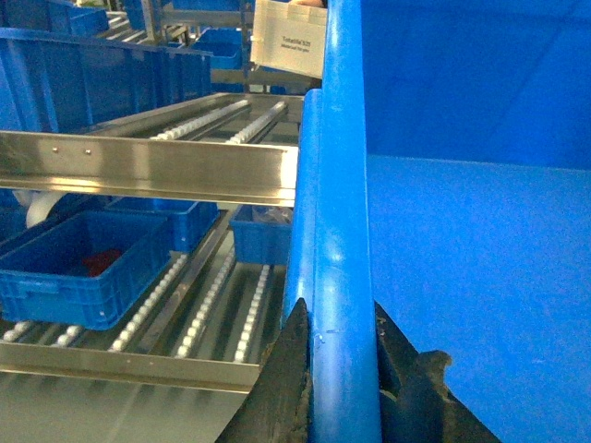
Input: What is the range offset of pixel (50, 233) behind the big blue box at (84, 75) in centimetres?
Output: 51.4
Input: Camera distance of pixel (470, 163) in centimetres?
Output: 31.8
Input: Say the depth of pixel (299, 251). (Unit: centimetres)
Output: 10.1
